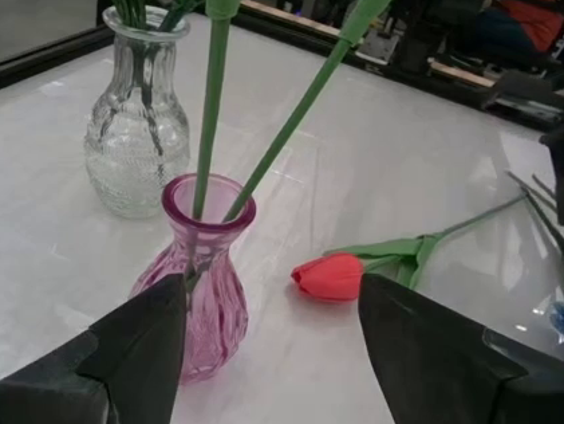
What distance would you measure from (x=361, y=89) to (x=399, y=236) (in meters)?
0.311

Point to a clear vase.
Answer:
[135, 122]

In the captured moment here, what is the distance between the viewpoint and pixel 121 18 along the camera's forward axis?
0.238m

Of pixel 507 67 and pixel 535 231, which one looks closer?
pixel 535 231

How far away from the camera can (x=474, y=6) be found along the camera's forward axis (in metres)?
0.605

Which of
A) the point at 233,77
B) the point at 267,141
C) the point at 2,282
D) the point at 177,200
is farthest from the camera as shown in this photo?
the point at 233,77

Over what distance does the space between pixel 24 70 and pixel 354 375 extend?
0.421 m

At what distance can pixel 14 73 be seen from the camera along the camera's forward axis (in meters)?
0.408

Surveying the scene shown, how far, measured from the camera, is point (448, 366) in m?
0.073

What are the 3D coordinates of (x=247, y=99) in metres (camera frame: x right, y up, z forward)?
(-0.043, 0.132, 0.513)

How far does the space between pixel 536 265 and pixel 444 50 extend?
45.0cm

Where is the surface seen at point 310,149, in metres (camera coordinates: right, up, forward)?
(0.028, 0.065, 0.461)

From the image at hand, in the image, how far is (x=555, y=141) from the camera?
1.262 ft

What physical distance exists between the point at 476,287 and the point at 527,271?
6.7 cm

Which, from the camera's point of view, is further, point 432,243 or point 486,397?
point 432,243

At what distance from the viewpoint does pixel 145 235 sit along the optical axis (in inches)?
11.92

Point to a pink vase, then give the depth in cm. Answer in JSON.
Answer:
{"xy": [202, 283], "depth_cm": 18.3}

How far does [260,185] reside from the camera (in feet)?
1.269

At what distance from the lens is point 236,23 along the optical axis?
0.709 meters
